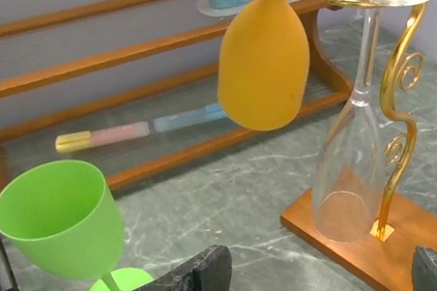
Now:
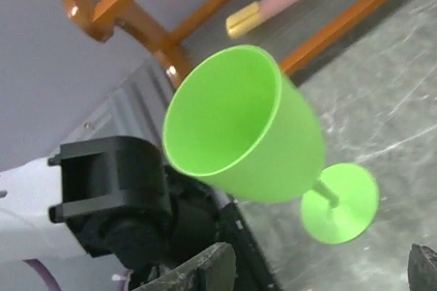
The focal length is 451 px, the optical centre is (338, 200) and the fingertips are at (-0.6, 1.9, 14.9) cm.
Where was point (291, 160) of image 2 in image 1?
[99, 246]
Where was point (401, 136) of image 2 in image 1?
[184, 254]
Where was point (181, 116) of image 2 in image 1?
[13, 196]
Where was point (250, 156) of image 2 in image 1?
[67, 234]
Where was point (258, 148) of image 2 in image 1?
[76, 229]
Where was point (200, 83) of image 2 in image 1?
[37, 178]
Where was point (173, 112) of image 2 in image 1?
[7, 192]
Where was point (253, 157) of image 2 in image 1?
[69, 235]
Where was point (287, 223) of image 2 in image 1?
out of view
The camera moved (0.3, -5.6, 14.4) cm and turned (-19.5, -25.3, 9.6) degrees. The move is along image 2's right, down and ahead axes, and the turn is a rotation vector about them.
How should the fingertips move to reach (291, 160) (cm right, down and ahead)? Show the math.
In image 1: (99, 246)
Lens distortion: small
Without the rotation = (99, 246) rotated by (19.5, 25.3, -9.6) degrees = (314, 112)
Shift in y = 112 - 160 = -48 px
Pixels from centre = 112 - 200 = -88 px
Depth = (focal length * move down - pixels from centre * move ahead) / shift = (451 * (-5.6) - (-88) * 14.4) / (-48) = (-2525.6 - (-1267.2)) / (-48) = -1258.4 / (-48) = 26.2 cm
Right of the camera = (x - centre x) * depth / focal length = (291 - 338) * 26.2 / 451 = -2.7 cm
Down from the camera = (y - centre y) * depth / focal length = (160 - 200) * 26.2 / 451 = -2.3 cm
Offset = (right, down, depth) - fingertips = (-2.7, -2.3, 26.2) - (-0.6, 1.9, 14.9) = (-2.1, -4.2, 11.3) cm
Between the fingers? no
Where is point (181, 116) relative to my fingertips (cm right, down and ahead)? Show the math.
In image 1: (13, 196)
Lens distortion: small
Without the rotation = (13, 196) rotated by (19.5, 25.3, -9.6) degrees = (239, 82)
Shift in x = 239 - 181 = 58 px
Pixels from centre = 239 - 338 = -99 px
Depth = (focal length * move right - pixels from centre * move ahead) / shift = (451 * 0.3 - (-99) * 14.4) / 58 = (135.3 - (-1425.6)) / 58 = 1560.9 / 58 = 26.9 cm
Right of the camera = (x - centre x) * depth / focal length = (181 - 338) * 26.9 / 451 = -9.4 cm
Down from the camera = (y - centre y) * depth / focal length = (116 - 200) * 26.9 / 451 = -5.0 cm
Offset = (right, down, depth) - fingertips = (-9.4, -5.0, 26.9) - (-0.6, 1.9, 14.9) = (-8.8, -6.9, 12.0) cm
Between the fingers? no
